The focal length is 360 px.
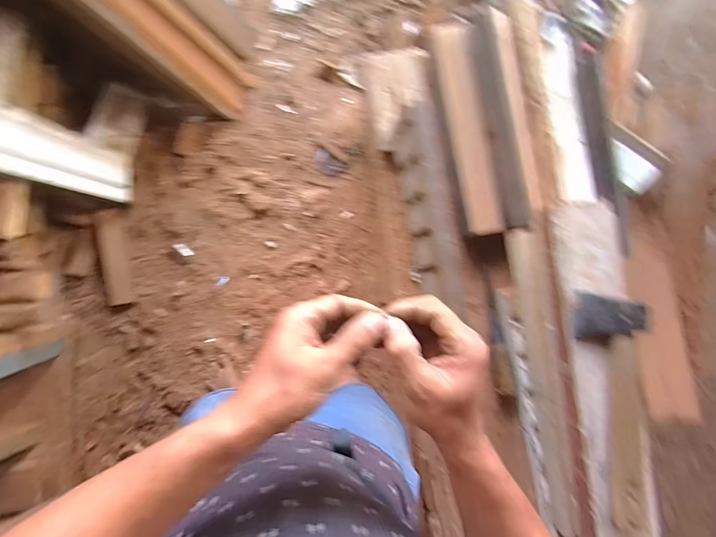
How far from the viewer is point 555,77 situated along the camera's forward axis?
80.4 centimetres

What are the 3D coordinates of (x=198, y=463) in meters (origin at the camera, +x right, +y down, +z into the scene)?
(-0.110, 0.134, 0.249)

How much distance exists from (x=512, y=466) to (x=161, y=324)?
47.11 inches

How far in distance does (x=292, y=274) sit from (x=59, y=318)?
0.761m

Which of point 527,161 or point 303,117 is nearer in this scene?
point 527,161

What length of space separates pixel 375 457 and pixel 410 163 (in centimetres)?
50.5

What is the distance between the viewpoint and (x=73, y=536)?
0.801 ft

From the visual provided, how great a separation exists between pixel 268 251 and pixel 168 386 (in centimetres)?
60.7

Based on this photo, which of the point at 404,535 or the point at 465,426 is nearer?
the point at 465,426

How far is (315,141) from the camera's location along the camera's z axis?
135.1cm

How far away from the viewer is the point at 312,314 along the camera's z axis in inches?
11.42

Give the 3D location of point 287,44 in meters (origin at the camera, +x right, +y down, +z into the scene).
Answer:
(-0.265, -0.838, 1.347)

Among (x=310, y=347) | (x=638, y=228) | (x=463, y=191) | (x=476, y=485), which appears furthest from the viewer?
(x=638, y=228)

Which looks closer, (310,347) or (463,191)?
(310,347)

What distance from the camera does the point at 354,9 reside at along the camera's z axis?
1.371 m

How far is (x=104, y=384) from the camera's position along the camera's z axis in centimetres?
126.4

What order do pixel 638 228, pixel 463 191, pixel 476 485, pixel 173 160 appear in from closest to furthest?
pixel 476 485 < pixel 463 191 < pixel 638 228 < pixel 173 160

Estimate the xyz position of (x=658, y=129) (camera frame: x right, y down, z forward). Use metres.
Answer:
(0.740, -0.344, 0.887)

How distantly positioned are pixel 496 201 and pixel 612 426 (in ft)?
1.436

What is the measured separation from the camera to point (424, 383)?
282 millimetres

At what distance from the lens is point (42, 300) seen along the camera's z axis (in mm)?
1040

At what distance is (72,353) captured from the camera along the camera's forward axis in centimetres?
121.9

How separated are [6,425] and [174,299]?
588 millimetres
